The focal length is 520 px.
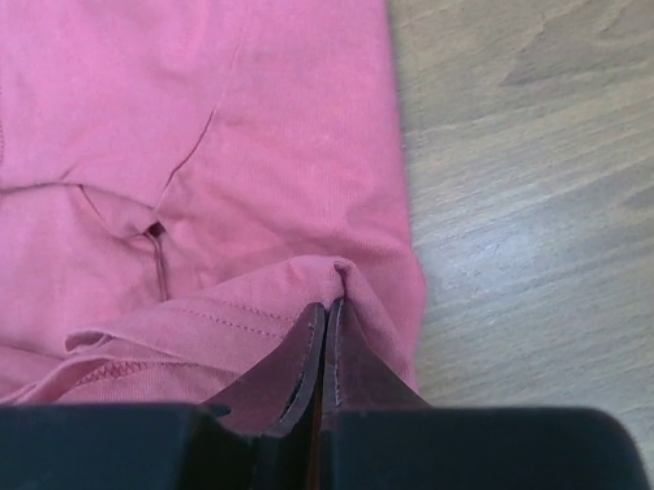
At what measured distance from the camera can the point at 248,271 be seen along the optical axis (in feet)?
0.619

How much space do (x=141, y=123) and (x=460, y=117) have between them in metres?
0.122

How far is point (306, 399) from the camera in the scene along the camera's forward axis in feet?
0.262

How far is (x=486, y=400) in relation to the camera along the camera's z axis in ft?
0.591

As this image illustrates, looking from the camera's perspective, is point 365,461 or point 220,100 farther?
point 220,100

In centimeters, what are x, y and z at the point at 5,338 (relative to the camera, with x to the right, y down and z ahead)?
(-12.7, 3.7, 20.7)

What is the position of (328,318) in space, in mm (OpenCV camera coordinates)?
(1, 18, 126)

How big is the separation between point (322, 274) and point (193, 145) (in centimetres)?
7.4

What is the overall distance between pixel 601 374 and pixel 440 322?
59 millimetres

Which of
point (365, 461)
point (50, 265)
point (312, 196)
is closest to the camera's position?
point (365, 461)

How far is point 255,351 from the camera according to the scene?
6.50 inches

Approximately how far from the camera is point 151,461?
3.2 centimetres

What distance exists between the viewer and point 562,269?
0.598 ft

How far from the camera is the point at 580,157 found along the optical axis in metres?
0.186

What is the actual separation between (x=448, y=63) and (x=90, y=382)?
0.179 meters

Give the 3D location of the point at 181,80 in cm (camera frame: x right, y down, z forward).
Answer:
(-5.5, -6.3, 19.7)

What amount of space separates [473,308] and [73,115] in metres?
0.172

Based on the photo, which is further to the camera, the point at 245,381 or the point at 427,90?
the point at 427,90

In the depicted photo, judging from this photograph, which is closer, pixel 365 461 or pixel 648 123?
pixel 365 461

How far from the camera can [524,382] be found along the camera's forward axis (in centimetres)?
17.9

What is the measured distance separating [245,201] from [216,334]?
4.9 centimetres

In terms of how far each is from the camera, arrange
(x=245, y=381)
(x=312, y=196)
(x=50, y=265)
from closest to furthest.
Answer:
1. (x=245, y=381)
2. (x=312, y=196)
3. (x=50, y=265)

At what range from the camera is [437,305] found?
186mm
